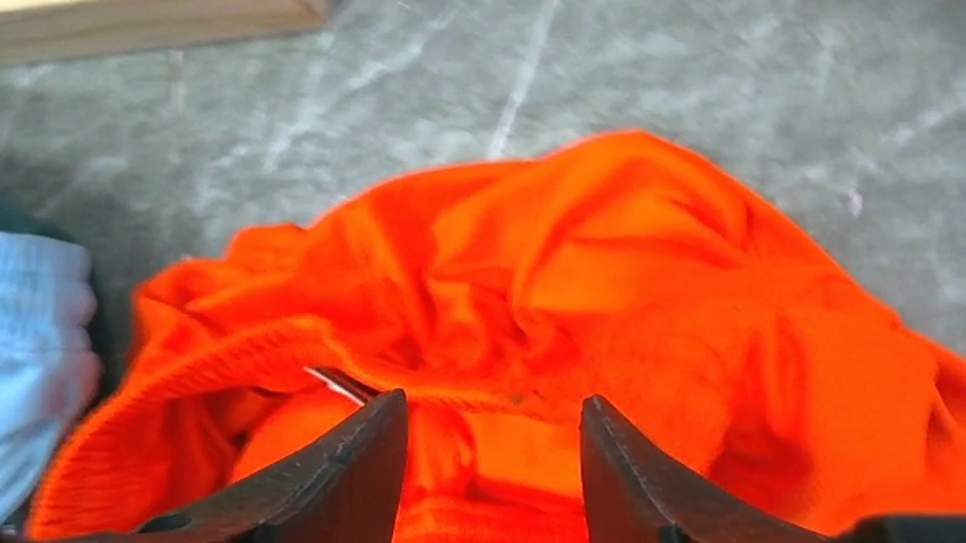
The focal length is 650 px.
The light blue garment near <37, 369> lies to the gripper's left.
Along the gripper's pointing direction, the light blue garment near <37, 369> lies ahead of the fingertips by 66 millimetres.
